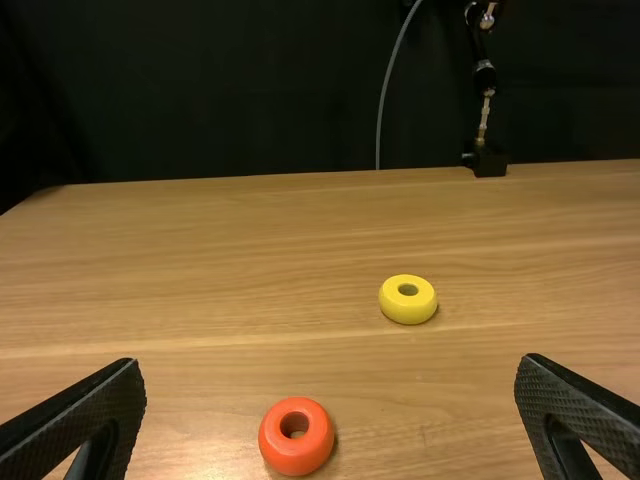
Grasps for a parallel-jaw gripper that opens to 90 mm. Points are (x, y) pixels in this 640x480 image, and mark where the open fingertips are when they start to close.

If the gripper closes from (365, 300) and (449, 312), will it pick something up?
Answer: Yes

